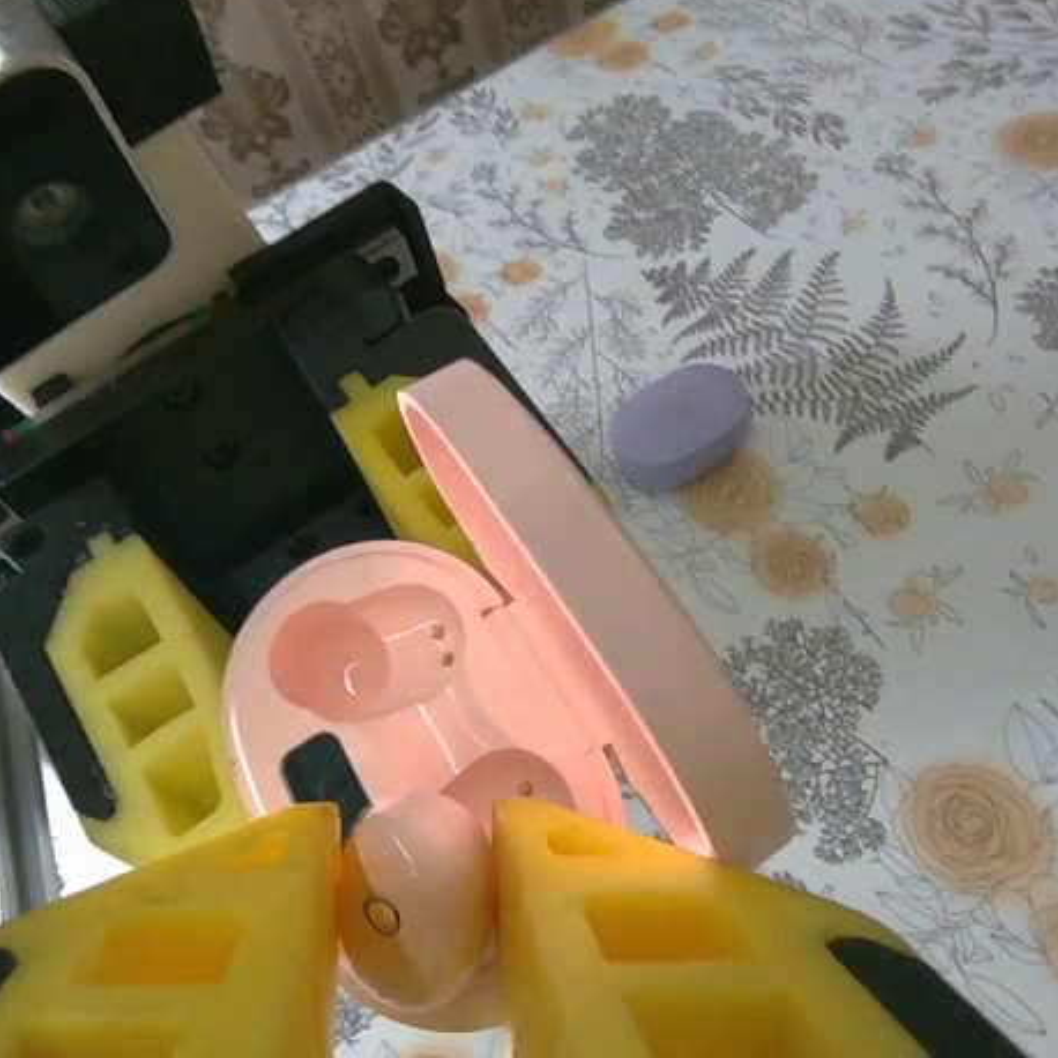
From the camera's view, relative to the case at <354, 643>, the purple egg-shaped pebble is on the right.
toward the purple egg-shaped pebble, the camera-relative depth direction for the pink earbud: farther
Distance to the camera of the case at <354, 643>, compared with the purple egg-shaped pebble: closer.
